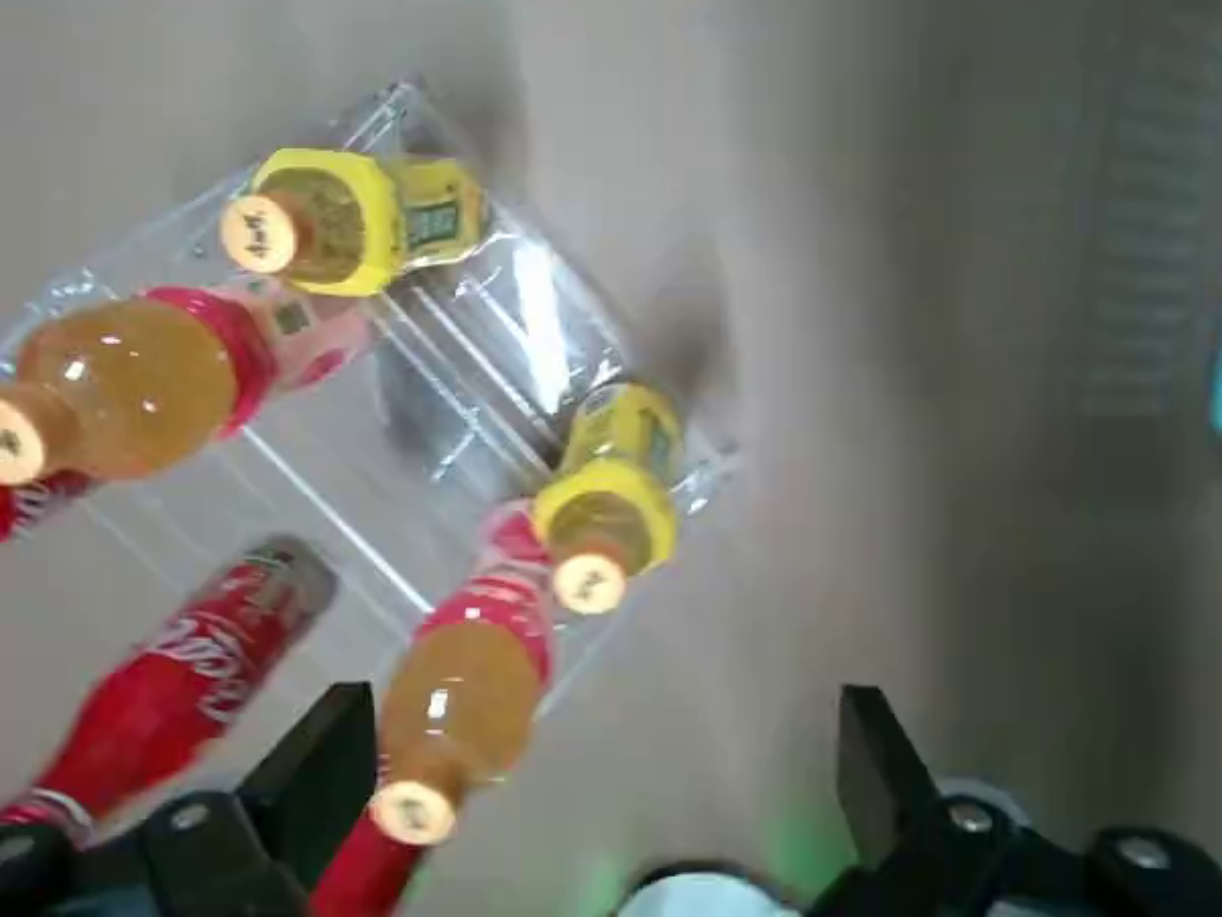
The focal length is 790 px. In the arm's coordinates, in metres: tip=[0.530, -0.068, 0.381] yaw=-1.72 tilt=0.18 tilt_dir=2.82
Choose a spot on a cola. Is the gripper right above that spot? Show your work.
Cola: pixel (163, 684)
Spot straight below the gripper: (669, 345)
Offset right in the picture ~ -0.187 m
Offset up in the picture ~ -0.083 m
Picture right, in the arm's axes = (cos(yaw), sin(yaw)) = (cos(-1.72), sin(-1.72)) = (-0.149, -0.989)
Picture up, in the arm's axes = (-sin(yaw), cos(yaw)) = (0.989, -0.149)
Move = offset right * picture right + offset up * picture up = -0.187 * (-0.149, -0.989) + (-0.083) * (0.989, -0.149) = (-0.054, 0.197) m
Target = tip + move = (0.530, -0.068) + (-0.054, 0.197) = (0.476, 0.129) m
Length of the move = sqrt((-0.054)**2 + 0.197**2) = 0.204 m
Lined up (within 0.02 m)? 0.204 >= 0.02, so no
